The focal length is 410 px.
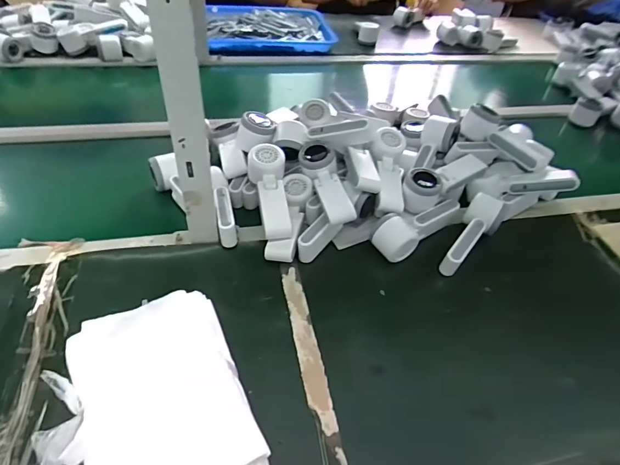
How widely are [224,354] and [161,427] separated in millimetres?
94

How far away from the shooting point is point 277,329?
519mm

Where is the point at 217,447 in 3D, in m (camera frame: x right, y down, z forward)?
(-0.087, 0.203, 0.391)

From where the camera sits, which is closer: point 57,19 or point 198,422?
point 198,422

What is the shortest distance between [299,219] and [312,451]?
317 millimetres

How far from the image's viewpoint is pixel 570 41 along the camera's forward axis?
1.355m

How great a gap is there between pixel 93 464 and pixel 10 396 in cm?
15.6

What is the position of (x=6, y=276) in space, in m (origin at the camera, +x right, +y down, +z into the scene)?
(-0.406, 0.059, 0.553)

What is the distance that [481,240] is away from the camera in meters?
0.633

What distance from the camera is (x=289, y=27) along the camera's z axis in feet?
4.061

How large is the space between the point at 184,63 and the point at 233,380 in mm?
336

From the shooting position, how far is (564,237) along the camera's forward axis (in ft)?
2.326

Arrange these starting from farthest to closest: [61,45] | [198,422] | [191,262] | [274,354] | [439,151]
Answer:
[61,45], [439,151], [191,262], [274,354], [198,422]

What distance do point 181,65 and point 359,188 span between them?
0.309 meters

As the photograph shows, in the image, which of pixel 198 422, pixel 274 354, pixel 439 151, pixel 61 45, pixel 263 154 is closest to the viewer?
pixel 198 422

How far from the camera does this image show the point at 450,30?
130.6cm

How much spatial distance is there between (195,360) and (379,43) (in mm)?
1352

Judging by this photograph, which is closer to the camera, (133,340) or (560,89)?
(133,340)

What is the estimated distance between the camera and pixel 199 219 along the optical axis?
0.574 metres

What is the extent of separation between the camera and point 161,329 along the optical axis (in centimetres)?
46.1

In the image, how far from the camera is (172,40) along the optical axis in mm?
410

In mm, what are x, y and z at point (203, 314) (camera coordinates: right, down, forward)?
(-127, 97, 491)

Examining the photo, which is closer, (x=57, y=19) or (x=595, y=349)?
(x=595, y=349)
